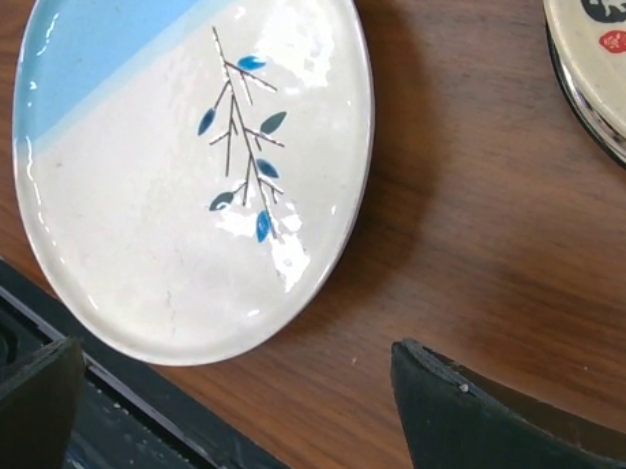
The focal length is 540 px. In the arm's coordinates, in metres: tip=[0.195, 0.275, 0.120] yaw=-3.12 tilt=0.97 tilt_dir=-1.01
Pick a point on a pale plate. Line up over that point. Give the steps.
Pale plate: pixel (183, 250)
Where the gripper would land: (382, 307)
Offset right in the image ≈ -0.079 m
Offset up in the image ≈ 0.025 m
Image right, in the arm's axes = (cos(yaw), sin(yaw)) = (cos(-3.12), sin(-3.12)) = (-1.000, -0.022)
Image up, in the arm's axes = (-sin(yaw), cos(yaw)) = (0.022, -1.000)
Move = offset right · image right + offset up · image up = -0.079 · (-1.000, -0.022) + 0.025 · (0.022, -1.000) = (0.080, -0.023) m
New position = tip + move = (0.195, 0.275) + (0.080, -0.023) = (0.275, 0.252) m
Length of the move = √(0.080² + (-0.023)²) = 0.083 m
Lined up to begin with (within 0.02 m)? 0.083 ≥ 0.02, so no
